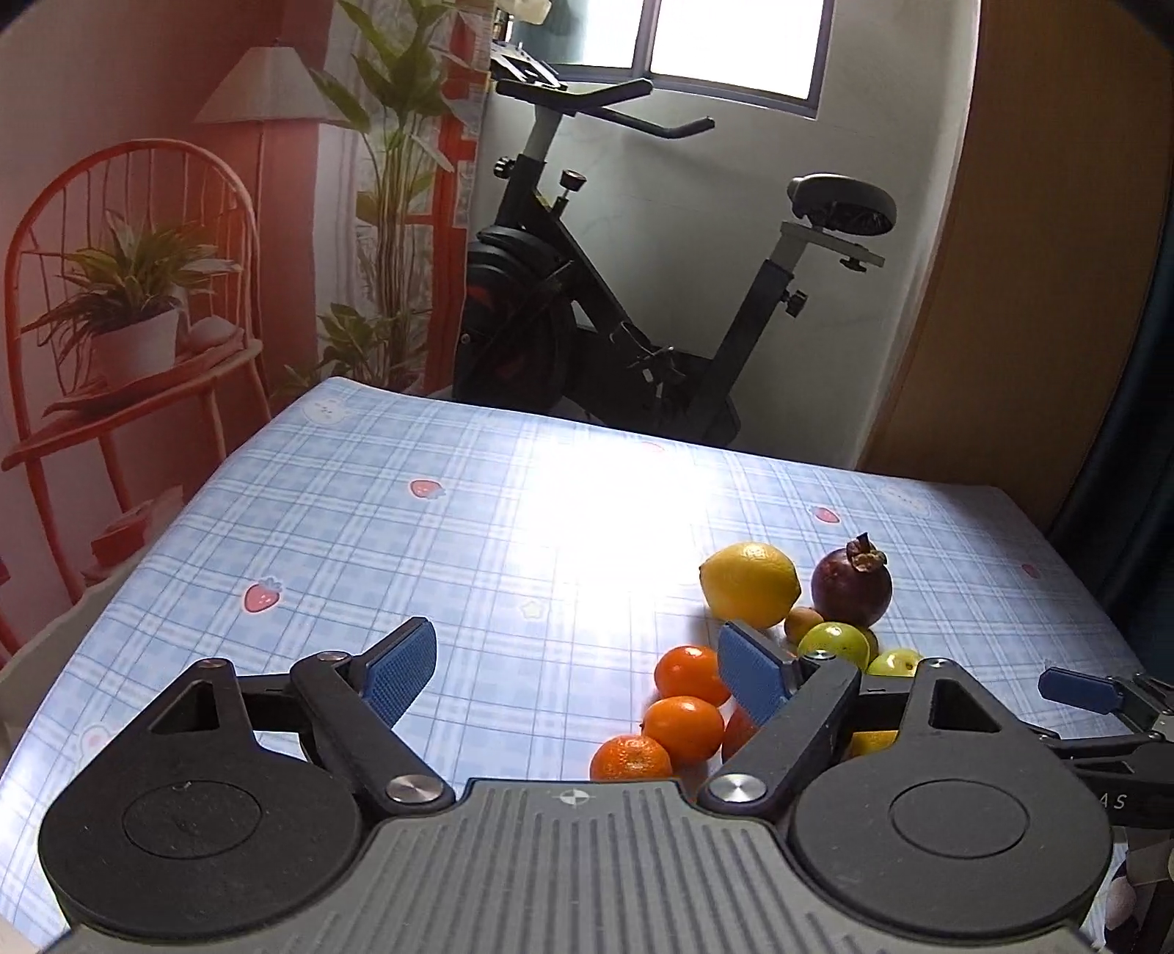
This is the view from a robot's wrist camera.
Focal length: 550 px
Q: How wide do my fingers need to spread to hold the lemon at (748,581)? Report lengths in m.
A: 0.058
